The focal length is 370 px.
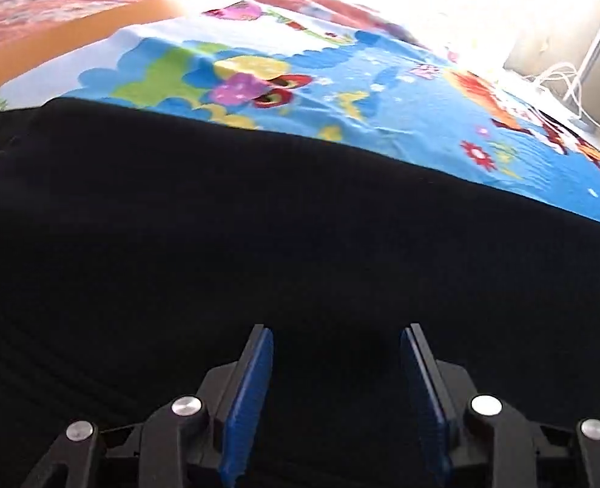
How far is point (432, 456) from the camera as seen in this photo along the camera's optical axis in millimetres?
70

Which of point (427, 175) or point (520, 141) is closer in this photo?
point (427, 175)

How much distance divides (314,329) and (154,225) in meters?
0.077

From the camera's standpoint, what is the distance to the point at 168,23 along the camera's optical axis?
35.1 cm

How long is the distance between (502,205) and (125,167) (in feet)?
0.650

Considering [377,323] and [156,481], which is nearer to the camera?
[156,481]

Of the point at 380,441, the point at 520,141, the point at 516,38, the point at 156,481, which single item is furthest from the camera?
the point at 516,38

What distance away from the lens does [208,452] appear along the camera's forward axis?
2.59 inches

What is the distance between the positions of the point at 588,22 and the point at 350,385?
36.84 inches

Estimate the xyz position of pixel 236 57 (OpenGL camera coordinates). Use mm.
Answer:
(-66, 182, -334)

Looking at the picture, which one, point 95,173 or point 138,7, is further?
point 138,7

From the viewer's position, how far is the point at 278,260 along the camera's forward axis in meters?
0.147

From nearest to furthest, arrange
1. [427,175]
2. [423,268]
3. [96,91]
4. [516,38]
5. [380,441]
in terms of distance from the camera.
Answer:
[380,441]
[423,268]
[427,175]
[96,91]
[516,38]

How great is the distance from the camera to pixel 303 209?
0.536 feet

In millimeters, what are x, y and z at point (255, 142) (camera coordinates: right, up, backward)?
(-23, 50, -183)

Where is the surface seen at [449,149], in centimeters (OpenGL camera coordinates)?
(11.5, 7.4, -26.9)

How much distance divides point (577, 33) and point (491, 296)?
2.810 ft

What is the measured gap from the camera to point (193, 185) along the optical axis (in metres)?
0.162

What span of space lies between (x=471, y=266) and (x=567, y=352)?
6.6cm

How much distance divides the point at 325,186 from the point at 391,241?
4.0 cm

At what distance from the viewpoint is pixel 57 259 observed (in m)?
0.128

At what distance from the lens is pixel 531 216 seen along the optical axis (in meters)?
0.188

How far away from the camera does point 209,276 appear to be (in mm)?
138
